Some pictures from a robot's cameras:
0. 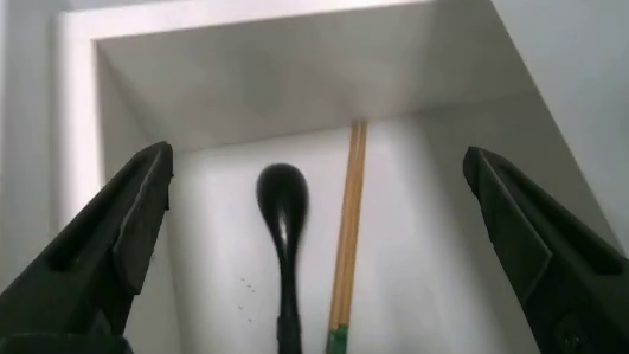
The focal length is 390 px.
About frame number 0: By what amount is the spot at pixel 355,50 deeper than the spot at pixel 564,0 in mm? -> 93 millimeters.
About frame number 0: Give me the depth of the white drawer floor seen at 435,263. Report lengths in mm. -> 302 millimeters.
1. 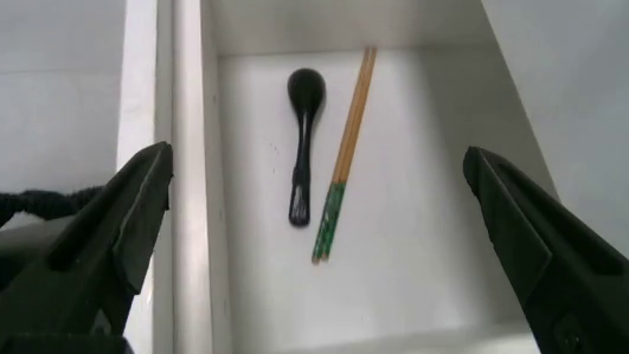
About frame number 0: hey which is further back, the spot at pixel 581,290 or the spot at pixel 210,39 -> The spot at pixel 210,39.
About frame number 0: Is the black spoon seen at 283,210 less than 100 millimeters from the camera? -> No.
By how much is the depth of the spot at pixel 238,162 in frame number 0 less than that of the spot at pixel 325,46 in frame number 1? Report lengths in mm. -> 92 millimeters.
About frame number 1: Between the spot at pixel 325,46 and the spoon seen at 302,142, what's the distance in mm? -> 111 millimeters.
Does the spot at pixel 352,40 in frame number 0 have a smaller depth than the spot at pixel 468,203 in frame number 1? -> Yes.
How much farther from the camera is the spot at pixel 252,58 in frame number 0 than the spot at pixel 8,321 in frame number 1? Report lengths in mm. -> 146 millimeters.
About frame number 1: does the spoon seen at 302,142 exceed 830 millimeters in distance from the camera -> No.
